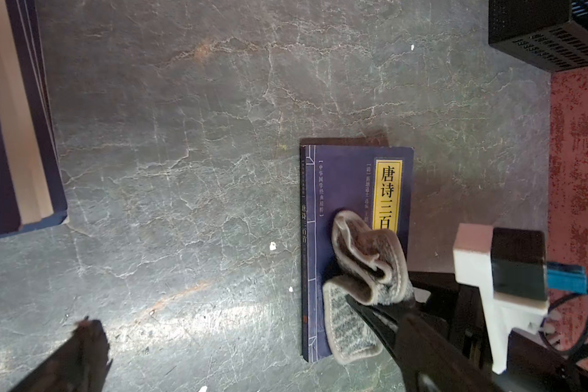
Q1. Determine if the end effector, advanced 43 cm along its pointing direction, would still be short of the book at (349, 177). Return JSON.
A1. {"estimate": false}

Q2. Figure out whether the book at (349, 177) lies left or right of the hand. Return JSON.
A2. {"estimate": "right"}

